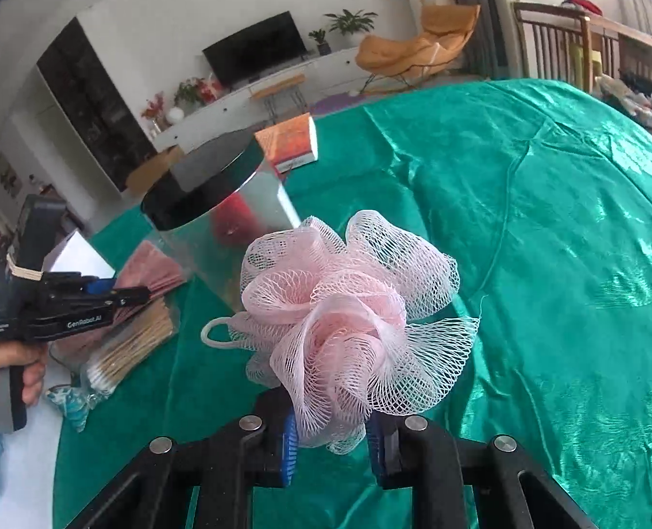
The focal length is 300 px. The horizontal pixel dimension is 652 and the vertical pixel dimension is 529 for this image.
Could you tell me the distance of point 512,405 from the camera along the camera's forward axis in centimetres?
11.9

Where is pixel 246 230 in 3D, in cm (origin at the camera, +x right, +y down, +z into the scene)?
(-4.5, -2.0, 16.5)

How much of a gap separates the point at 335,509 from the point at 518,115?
0.470 meters

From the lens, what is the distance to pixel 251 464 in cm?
6.2

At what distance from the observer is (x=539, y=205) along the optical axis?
0.198m

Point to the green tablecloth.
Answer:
(573, 269)

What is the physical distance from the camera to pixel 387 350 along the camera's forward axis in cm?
10.1

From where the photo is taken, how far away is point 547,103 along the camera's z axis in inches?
12.56

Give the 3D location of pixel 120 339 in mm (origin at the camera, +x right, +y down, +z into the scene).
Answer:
(-197, 67, 229)

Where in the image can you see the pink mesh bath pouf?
(352, 327)

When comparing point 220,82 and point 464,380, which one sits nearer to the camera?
point 464,380

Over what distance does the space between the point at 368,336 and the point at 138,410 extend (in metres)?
0.228

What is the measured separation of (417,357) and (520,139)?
0.313 metres

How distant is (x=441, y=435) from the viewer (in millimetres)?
67

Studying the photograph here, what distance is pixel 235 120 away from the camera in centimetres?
247.4

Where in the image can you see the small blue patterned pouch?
[70,401]

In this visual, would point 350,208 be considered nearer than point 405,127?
Yes

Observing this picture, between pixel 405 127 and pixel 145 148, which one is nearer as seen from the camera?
pixel 405 127

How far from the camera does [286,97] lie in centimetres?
233.1

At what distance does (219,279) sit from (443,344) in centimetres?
13.8
